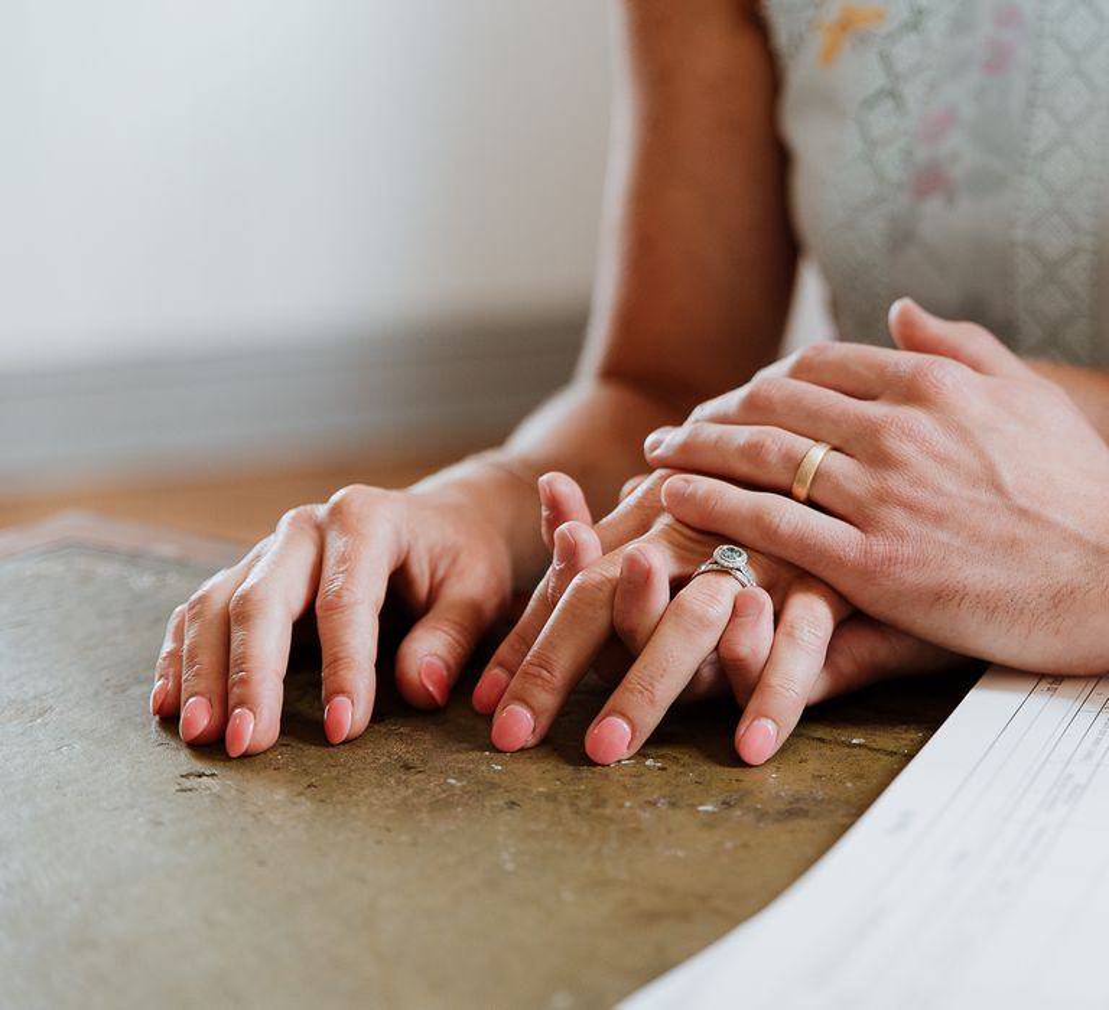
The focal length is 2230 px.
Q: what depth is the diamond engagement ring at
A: About 79.6 cm.
